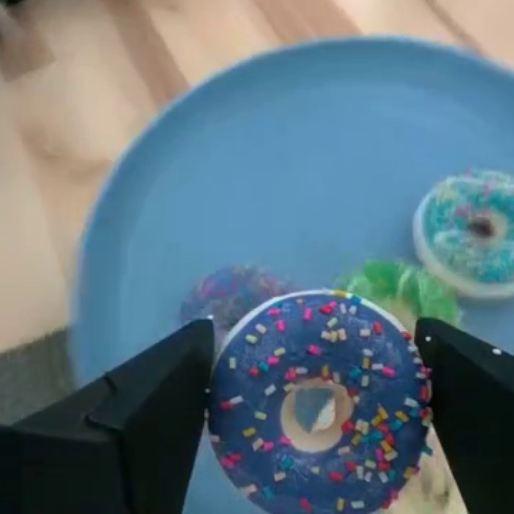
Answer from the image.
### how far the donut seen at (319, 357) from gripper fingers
Around 15 millimetres

